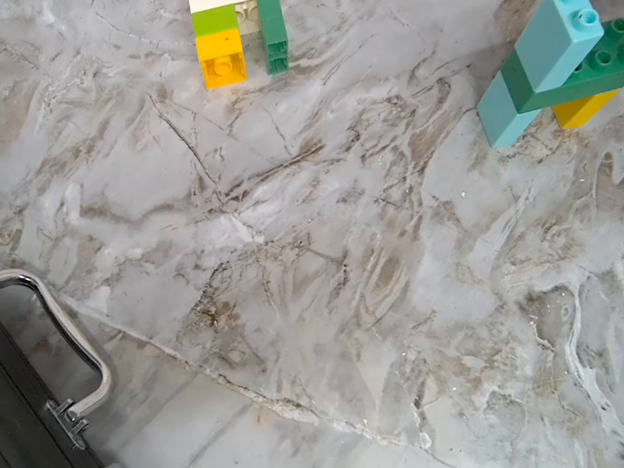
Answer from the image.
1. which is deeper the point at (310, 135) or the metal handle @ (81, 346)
the point at (310, 135)
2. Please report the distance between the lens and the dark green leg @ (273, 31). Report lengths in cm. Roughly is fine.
33cm
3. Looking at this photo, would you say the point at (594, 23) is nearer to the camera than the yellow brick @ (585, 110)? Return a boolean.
true
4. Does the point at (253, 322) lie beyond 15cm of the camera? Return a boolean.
true
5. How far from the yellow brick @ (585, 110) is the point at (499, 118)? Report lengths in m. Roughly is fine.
0.05m
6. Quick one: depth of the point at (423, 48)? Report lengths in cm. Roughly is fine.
36cm
